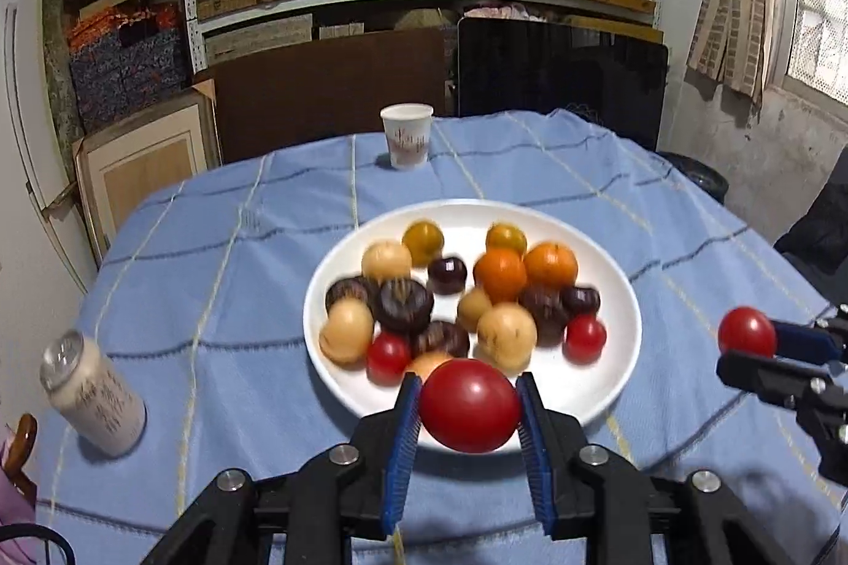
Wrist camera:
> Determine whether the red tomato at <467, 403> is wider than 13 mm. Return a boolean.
true
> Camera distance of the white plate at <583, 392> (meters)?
About 0.245 m from the camera.
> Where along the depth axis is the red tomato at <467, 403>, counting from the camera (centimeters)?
10.3 cm from the camera.
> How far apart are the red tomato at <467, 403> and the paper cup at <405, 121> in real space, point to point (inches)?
roughly 17.4 in
